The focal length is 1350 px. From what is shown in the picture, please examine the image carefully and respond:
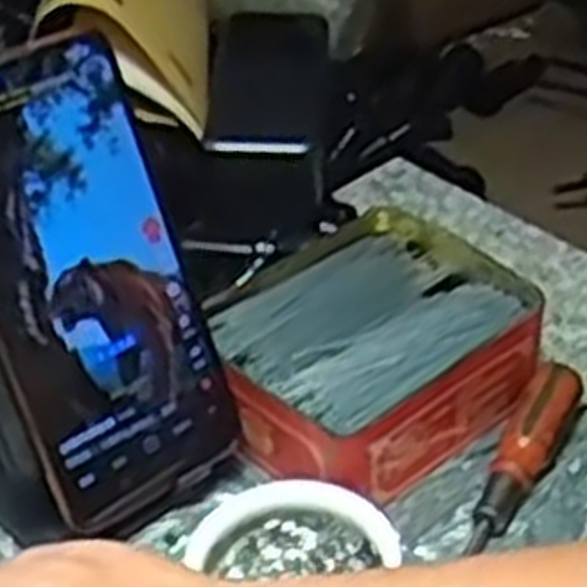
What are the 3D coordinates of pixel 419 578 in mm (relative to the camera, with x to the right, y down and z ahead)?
(34, 78, 368)

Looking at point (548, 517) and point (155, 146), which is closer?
point (548, 517)

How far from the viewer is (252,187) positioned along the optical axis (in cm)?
63.0

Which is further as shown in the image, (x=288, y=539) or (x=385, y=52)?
(x=385, y=52)

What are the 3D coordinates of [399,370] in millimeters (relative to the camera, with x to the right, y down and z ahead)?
(42, 31, 531)

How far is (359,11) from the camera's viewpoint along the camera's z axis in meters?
0.796

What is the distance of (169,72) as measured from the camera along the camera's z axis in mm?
652

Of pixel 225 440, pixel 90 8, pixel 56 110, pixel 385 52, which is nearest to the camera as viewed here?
pixel 56 110

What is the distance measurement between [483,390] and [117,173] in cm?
16.8

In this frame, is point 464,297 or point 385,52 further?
point 385,52

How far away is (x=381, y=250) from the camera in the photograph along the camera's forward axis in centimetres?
59.8

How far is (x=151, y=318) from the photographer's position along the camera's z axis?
0.504m

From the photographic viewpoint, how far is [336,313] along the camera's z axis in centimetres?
55.4

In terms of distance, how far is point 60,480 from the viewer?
1.593 ft

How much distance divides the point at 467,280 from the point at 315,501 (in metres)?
0.137

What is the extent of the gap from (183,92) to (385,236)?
0.128 m

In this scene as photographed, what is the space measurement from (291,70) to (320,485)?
266 mm

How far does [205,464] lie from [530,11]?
1.645ft

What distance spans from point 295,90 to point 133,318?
230mm

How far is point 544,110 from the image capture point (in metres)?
0.821

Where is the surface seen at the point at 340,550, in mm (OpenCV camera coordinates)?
(17, 93, 490)

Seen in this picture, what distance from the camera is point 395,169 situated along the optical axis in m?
0.720

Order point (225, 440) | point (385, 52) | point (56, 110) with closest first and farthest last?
1. point (56, 110)
2. point (225, 440)
3. point (385, 52)
